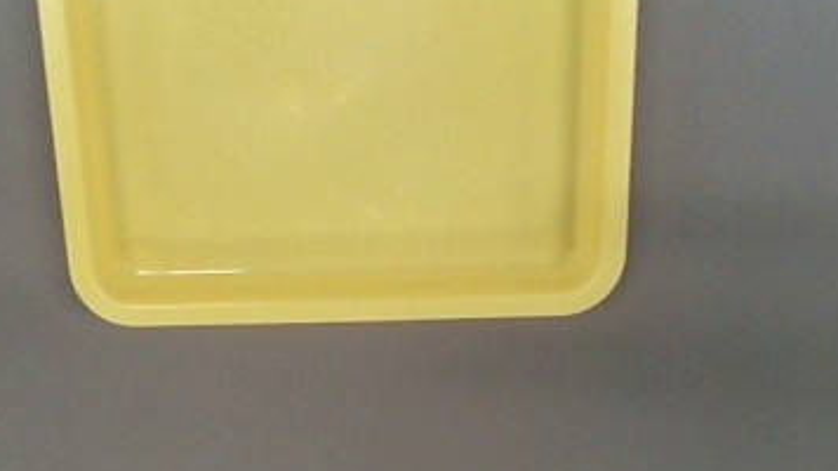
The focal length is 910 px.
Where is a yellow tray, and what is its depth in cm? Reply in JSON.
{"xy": [340, 76], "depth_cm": 54.2}
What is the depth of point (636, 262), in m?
0.56
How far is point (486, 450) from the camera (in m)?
0.60
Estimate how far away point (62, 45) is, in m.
0.52
